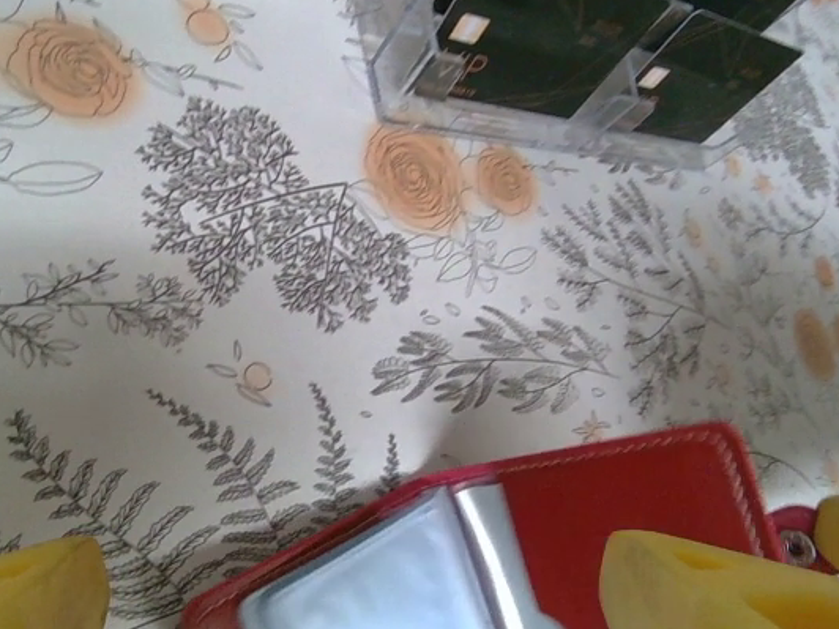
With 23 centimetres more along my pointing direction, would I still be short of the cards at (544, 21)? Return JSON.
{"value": false}

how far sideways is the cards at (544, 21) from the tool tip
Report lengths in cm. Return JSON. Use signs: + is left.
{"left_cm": -6.3}

